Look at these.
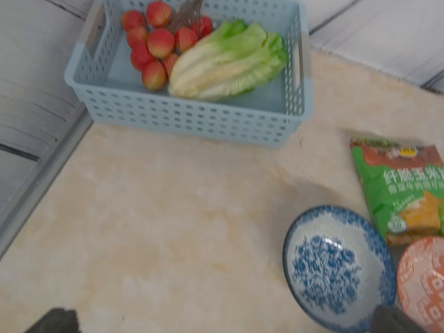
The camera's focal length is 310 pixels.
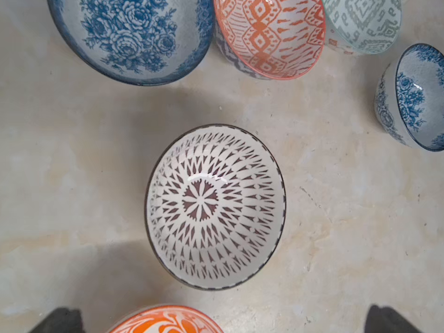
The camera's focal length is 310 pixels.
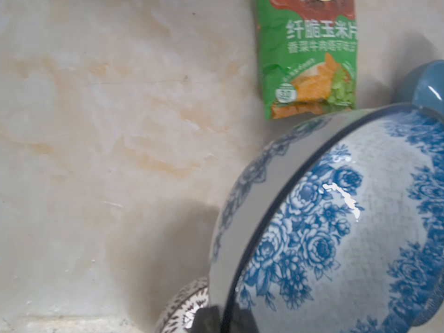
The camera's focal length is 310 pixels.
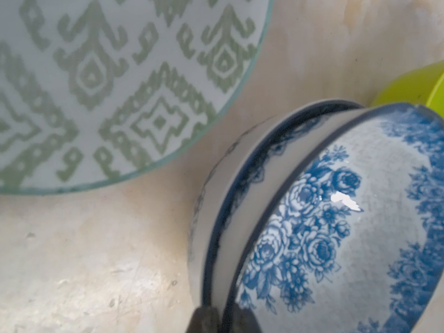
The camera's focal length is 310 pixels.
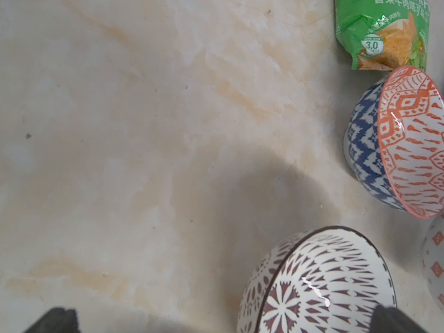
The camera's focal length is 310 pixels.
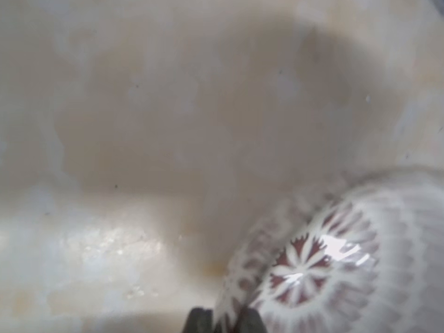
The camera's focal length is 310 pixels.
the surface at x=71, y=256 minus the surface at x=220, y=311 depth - 3.4cm.
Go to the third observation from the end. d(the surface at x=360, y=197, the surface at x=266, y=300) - 6.2cm.
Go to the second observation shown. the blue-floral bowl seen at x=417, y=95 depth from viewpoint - 38.1cm.
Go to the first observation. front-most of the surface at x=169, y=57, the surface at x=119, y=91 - The surface at x=119, y=91.
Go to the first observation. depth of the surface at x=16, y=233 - 34.9cm.
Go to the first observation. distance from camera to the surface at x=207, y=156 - 41.8cm.
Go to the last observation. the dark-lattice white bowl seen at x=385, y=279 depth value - 13.9cm.
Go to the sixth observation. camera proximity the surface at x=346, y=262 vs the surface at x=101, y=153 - The surface at x=101, y=153.
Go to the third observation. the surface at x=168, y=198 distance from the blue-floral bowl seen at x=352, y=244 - 17.8cm.
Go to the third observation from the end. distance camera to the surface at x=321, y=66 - 18.6cm.
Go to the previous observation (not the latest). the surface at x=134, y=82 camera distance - 18.5cm.
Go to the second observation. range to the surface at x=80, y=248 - 24.6cm.
